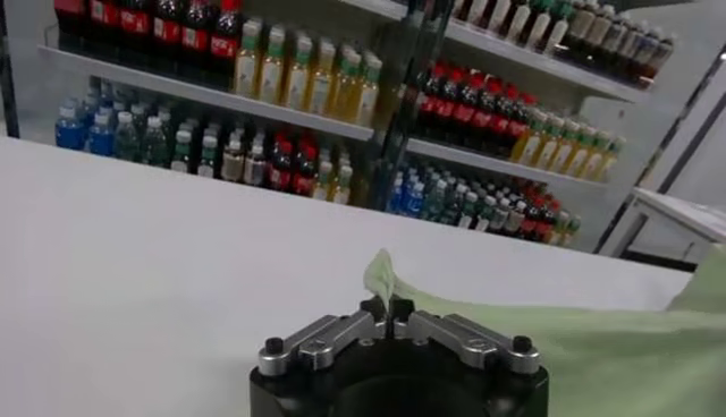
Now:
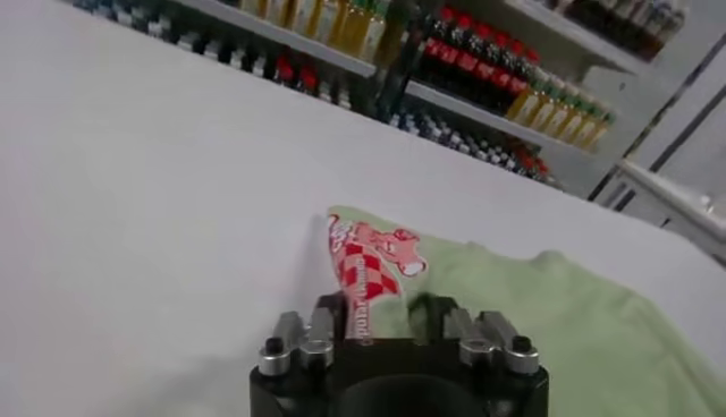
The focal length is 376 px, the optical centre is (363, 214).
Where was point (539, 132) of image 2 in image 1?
[545, 170]
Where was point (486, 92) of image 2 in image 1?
[486, 139]
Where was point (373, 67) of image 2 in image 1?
[371, 130]
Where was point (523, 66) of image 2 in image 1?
[520, 109]
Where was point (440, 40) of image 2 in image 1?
[434, 95]
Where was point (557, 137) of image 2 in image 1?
[564, 173]
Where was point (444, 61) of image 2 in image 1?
[440, 115]
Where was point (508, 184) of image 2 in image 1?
[533, 261]
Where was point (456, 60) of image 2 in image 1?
[452, 113]
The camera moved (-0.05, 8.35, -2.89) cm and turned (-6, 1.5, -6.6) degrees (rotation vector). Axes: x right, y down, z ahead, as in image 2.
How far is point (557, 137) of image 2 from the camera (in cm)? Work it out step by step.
In image 1: (564, 173)
Lens distortion: small
Without the rotation = (564, 173) rotated by (6, -1.5, 6.6) degrees = (560, 157)
Disparity in y = 157 - 137 = 20 px
Pixels from centre = 157 - 214 = -57 px
Depth = (focal length * move down - pixels from centre * move ahead) / disparity = (376 * 8.35 - (-57) * (-2.89)) / 20 = (3139.6 - 164.73) / 20 = 2974.87 / 20 = 148.7 cm
